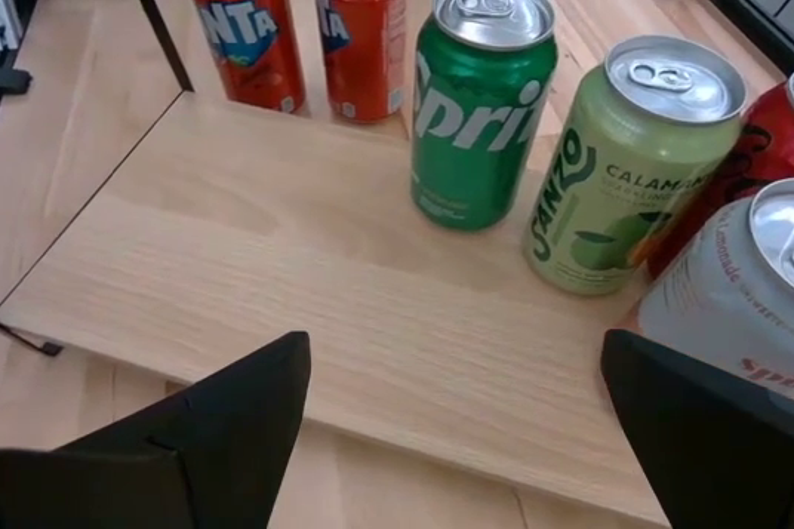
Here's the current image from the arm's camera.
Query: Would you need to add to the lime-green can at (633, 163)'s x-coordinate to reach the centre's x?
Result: no
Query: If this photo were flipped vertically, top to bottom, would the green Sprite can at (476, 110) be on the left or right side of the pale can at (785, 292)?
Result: left
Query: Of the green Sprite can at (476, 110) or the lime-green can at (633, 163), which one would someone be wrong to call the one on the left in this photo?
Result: the lime-green can
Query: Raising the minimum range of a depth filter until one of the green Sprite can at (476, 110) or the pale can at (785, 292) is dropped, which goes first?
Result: the pale can
